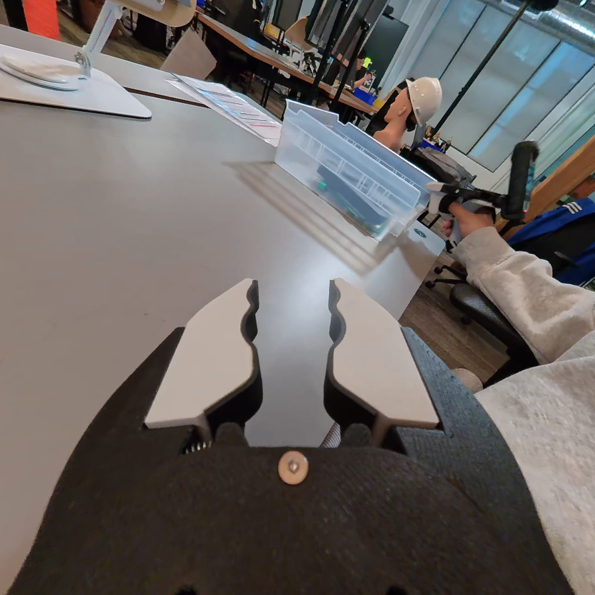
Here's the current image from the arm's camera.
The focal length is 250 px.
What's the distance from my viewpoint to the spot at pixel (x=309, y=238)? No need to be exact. Its depth is about 36 cm.
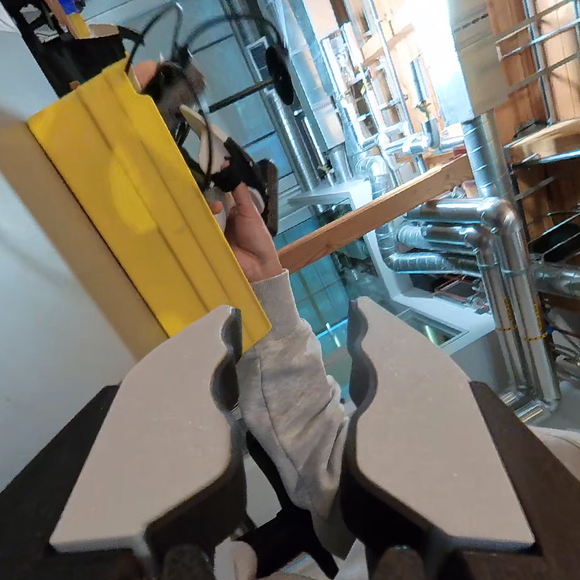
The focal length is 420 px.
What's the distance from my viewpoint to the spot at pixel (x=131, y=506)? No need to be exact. Its depth is about 6 cm.
